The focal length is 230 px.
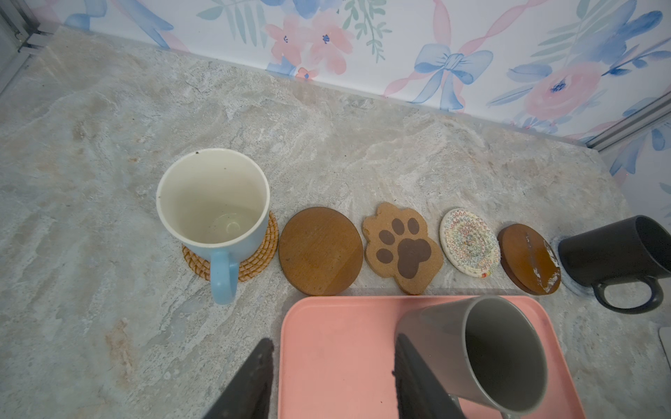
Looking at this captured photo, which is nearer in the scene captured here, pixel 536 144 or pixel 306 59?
pixel 306 59

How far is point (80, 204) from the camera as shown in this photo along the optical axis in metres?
0.260

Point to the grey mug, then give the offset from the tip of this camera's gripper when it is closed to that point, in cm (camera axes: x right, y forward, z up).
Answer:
(504, 352), offset (16.8, 13.1, -7.2)

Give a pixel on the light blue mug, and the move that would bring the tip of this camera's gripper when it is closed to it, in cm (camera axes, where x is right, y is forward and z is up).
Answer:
(214, 203), offset (-12.3, 15.9, 6.3)

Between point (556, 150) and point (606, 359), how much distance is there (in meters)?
0.407

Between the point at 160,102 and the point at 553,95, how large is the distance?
2.452ft

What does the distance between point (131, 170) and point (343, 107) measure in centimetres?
32.5

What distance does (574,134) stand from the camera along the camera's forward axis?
60.4 centimetres

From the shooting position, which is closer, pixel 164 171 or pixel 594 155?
pixel 164 171

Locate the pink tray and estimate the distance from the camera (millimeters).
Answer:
(345, 392), 250 millimeters

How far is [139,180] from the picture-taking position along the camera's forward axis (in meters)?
0.286

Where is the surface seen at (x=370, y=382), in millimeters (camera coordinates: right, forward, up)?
(44, 259, -172)

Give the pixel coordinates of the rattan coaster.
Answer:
[259, 259]

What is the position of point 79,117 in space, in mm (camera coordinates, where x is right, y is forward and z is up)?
(-318, 298, 116)

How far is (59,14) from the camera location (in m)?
0.356

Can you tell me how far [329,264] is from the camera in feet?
0.957

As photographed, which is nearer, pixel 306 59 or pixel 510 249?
pixel 510 249

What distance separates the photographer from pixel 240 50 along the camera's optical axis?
40.8 centimetres

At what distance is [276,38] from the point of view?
1.290ft

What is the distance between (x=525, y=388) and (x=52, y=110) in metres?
0.579

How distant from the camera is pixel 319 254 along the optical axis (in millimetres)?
294
